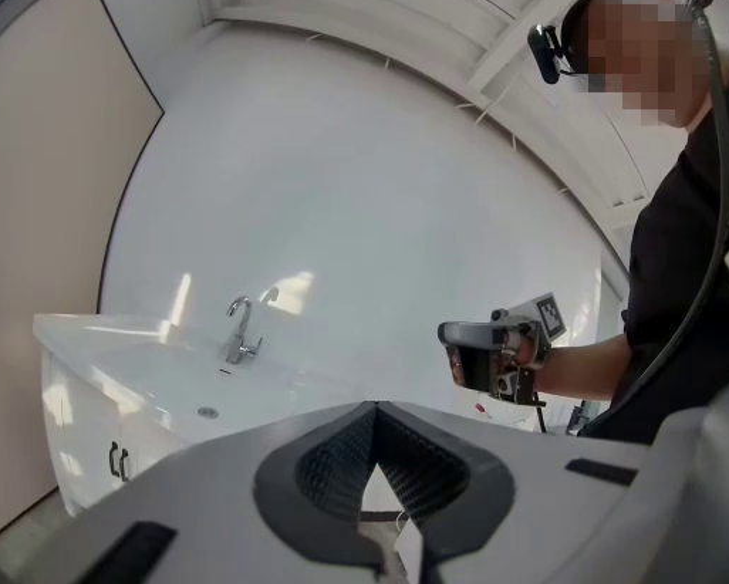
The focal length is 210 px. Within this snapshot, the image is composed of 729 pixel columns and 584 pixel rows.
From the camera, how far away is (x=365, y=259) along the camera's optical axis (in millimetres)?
953

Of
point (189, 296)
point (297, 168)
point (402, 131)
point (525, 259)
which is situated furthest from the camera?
point (525, 259)

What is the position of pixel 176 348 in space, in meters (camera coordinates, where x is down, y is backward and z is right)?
(0.210, -0.650, -0.706)

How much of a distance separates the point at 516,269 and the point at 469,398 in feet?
2.83

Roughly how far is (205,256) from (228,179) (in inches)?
14.32

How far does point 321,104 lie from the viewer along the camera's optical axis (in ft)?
3.14

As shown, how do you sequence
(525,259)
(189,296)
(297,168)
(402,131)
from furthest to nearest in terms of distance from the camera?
(525,259) > (402,131) > (297,168) > (189,296)

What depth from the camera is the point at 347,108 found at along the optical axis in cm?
99.2

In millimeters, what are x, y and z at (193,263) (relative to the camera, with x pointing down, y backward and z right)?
(-122, -773, -718)

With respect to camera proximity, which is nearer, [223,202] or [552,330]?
[552,330]

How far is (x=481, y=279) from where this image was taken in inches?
43.32

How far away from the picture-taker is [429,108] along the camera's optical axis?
1139mm

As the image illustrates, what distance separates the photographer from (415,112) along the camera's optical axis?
3.620 ft

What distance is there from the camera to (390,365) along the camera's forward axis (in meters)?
0.94

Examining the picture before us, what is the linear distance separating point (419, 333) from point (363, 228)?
55.9 cm

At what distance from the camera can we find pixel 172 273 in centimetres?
74.5

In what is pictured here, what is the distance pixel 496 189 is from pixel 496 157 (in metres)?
0.31

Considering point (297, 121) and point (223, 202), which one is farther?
point (297, 121)

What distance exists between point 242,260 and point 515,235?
1560 mm

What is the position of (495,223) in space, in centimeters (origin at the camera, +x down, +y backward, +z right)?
(-42.6, -116.9, 80.3)

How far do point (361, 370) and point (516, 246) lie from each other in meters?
1.23

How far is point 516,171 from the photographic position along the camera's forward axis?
1294 millimetres

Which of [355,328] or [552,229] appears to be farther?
[552,229]
